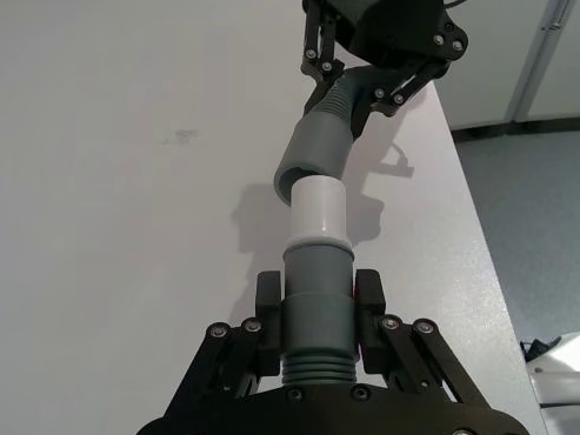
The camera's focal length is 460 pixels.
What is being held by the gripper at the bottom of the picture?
It is a grey plastic pipe fitting with a white tube-shaped end.
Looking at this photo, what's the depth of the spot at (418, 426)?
10.7 centimeters from the camera.
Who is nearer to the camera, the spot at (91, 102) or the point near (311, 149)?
The closer one is the point near (311, 149).
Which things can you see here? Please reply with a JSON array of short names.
["black robot grippers", "grey pipe fittings", "white tube end", "white tabletop", "grey floor"]
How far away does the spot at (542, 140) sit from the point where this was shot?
112.4 centimeters, roughly.
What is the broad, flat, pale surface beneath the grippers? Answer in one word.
Table
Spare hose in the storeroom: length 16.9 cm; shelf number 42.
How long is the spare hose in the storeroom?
16.9 cm
